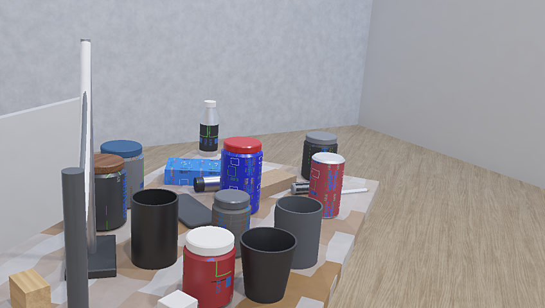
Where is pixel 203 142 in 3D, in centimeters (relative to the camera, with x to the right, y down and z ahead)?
(-18.0, -2.9, 139.0)

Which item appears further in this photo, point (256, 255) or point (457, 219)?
point (457, 219)

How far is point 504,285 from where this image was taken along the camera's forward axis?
2.104 metres

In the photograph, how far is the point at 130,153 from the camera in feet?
3.320

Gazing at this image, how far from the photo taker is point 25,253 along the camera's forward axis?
852 millimetres

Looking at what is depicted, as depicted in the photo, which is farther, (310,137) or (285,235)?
(310,137)

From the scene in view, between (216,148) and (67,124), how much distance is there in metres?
0.424

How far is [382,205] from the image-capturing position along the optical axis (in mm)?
2841

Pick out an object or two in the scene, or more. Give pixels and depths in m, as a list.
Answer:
- jar (242,167): 1.015 m
- bottle (209,130): 1.378 m
- mug (154,228): 0.810 m
- battery (206,183): 1.144 m

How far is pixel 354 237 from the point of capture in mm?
1001

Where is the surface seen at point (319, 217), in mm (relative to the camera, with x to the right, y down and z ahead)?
(76, 103, 856)

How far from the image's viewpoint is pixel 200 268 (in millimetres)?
713

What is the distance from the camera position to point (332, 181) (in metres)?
1.041

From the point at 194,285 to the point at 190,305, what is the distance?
40 millimetres

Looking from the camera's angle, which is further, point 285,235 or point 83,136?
point 285,235

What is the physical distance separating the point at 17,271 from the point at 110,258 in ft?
0.442

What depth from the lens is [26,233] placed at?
1379 millimetres

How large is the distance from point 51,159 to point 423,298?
4.518 feet
